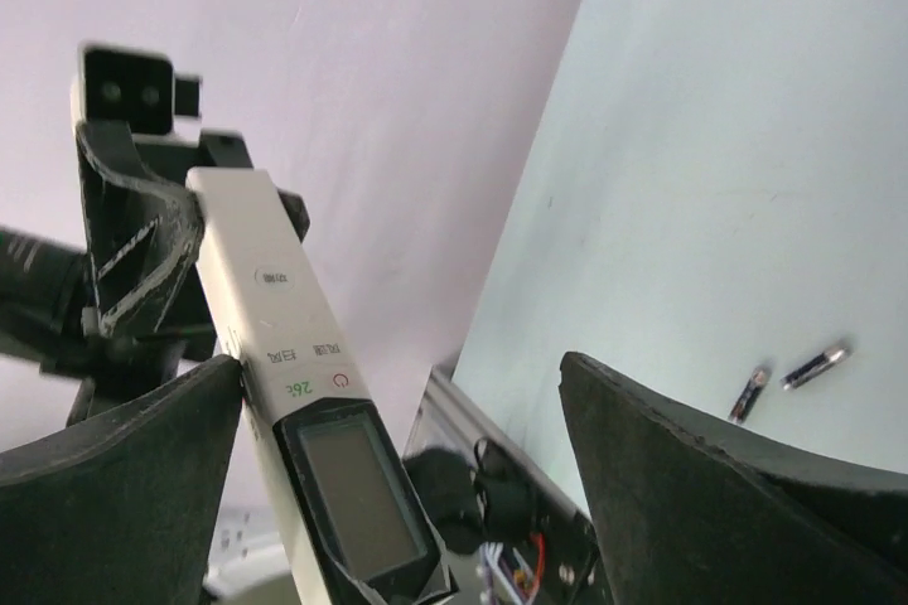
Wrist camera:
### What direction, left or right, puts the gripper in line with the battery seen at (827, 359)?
Pretty sure it's right.

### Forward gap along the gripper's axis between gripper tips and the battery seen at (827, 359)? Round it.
Roughly 11 cm ahead of the tips.

